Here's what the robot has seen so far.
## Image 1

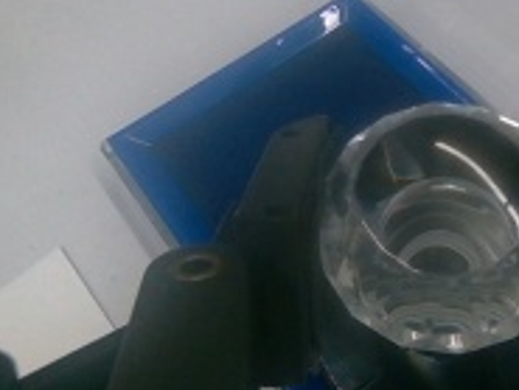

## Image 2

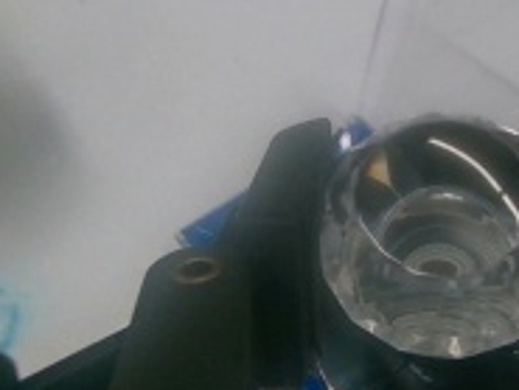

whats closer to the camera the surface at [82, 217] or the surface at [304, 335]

The surface at [304, 335].

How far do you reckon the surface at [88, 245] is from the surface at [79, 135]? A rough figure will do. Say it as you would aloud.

Six centimetres.

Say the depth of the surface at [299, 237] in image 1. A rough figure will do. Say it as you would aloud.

Eight centimetres.

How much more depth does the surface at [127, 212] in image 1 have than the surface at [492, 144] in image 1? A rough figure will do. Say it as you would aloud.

Ten centimetres.

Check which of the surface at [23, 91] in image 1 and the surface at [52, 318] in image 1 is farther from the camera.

The surface at [23, 91] in image 1.

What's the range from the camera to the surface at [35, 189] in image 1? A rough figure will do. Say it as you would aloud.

Nineteen centimetres.

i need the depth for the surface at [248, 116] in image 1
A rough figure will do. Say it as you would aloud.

Seventeen centimetres.

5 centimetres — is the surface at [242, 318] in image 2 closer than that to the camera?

No.

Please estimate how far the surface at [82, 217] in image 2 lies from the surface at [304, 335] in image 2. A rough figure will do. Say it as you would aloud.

Twenty centimetres.

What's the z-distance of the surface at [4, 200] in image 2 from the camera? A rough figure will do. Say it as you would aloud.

Twenty-nine centimetres.

